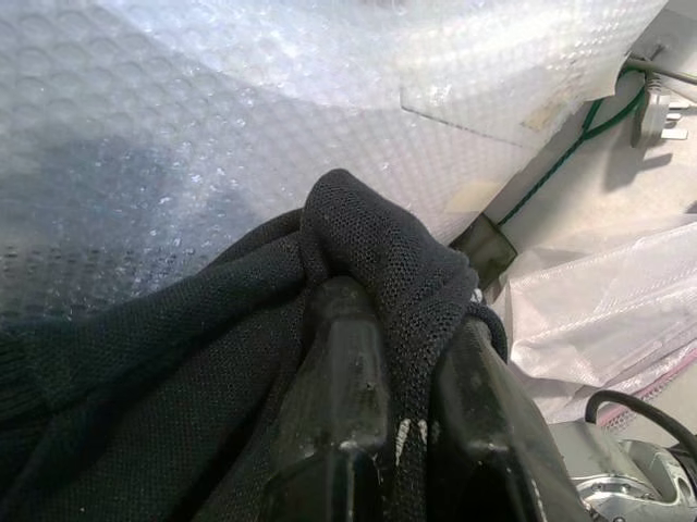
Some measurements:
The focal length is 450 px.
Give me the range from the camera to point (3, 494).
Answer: Somewhere near 8.2 centimeters.
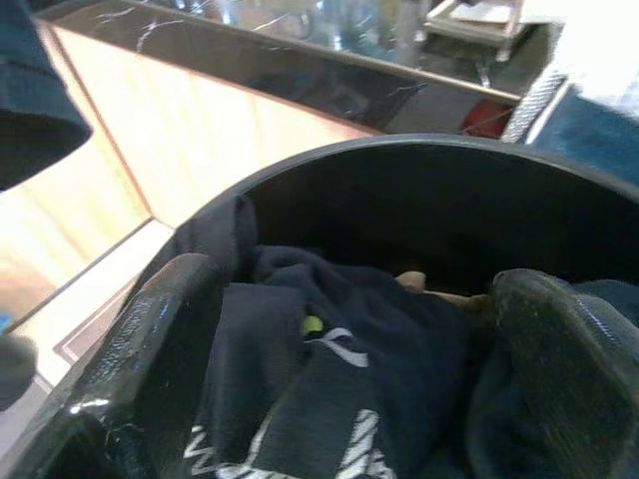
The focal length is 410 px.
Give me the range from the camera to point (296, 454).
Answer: Somewhere near 11.9 centimeters.
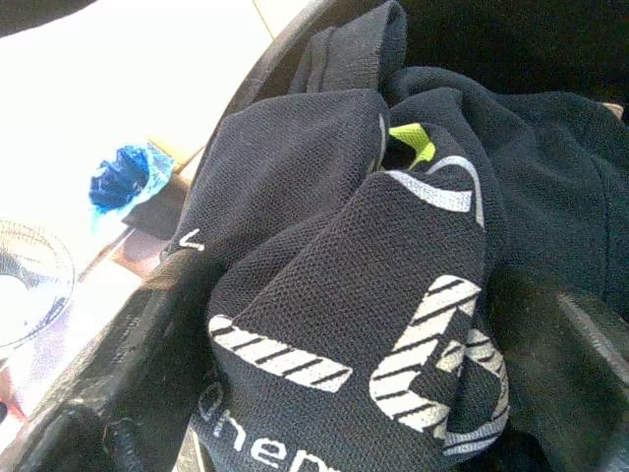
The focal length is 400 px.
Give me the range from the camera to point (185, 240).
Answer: Somewhere near 10.5 centimeters.
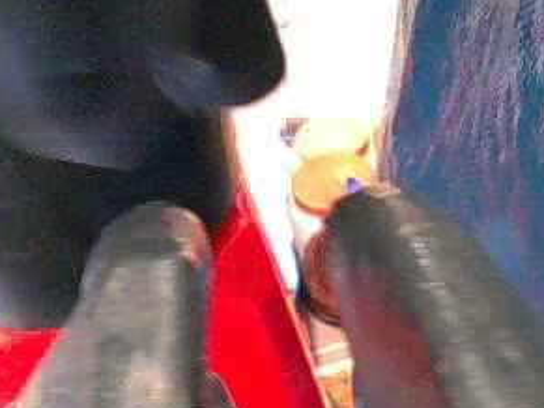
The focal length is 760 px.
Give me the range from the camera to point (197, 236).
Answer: Somewhere near 8.0 centimeters.
